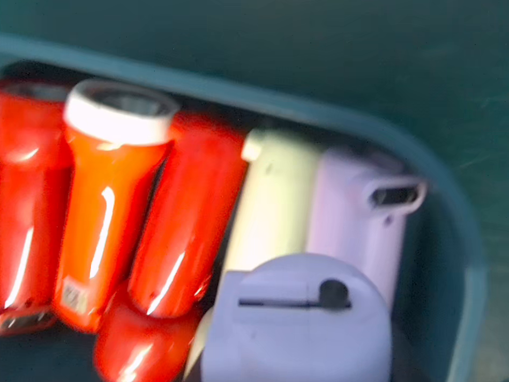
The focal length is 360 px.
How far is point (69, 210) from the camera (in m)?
0.173
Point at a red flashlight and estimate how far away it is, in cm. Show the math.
Location: (22, 105)
Opposite edges: (25, 80), (32, 331)
Apparent size = √((32 - 25)² + (331 - 80)²) = 251 px
Actual size ≈ 11.9 cm
Distance from the camera = focal length × actual size / apparent size = 360 × 11.9 / 251 = 17.1 cm
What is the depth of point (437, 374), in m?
0.129
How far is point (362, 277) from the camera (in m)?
0.086
